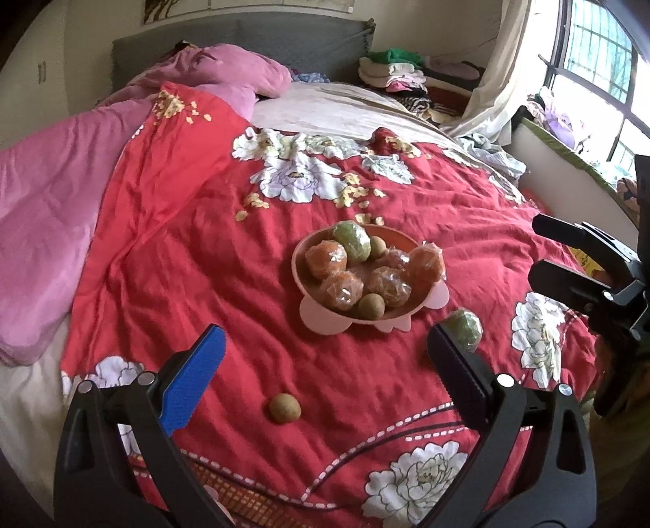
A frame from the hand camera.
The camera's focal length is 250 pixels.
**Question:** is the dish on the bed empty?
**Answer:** no, it has several fruits in it.

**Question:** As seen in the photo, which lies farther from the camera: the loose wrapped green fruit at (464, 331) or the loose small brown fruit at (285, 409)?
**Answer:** The loose wrapped green fruit.

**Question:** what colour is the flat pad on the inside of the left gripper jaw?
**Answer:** bright blue

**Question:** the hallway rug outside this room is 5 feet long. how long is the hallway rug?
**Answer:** 5 feet

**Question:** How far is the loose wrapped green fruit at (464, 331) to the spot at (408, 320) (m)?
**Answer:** Roughly 0.056 m.

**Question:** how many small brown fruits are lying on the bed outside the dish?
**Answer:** there is one.

